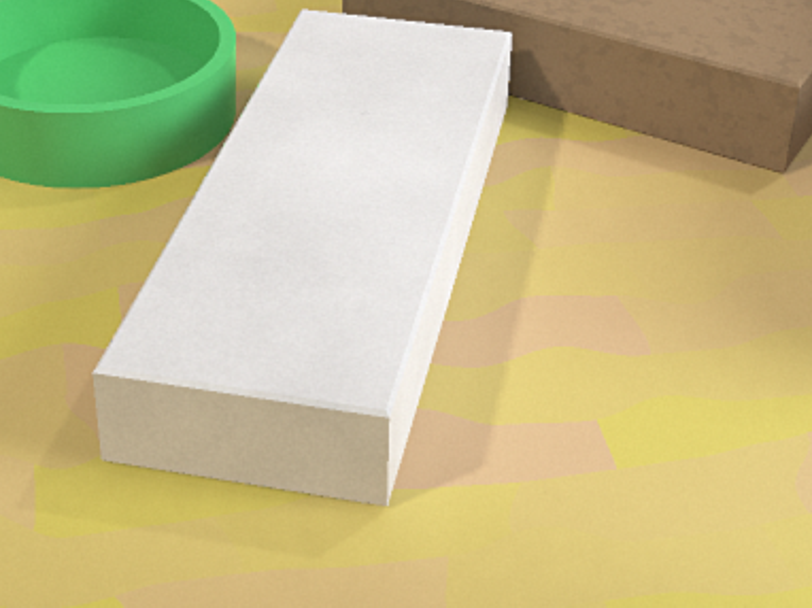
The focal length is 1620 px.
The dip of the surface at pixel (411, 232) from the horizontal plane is 0°.
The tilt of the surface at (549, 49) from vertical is 0°.
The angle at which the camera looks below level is 36°.
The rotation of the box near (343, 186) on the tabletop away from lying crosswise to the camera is 79°.
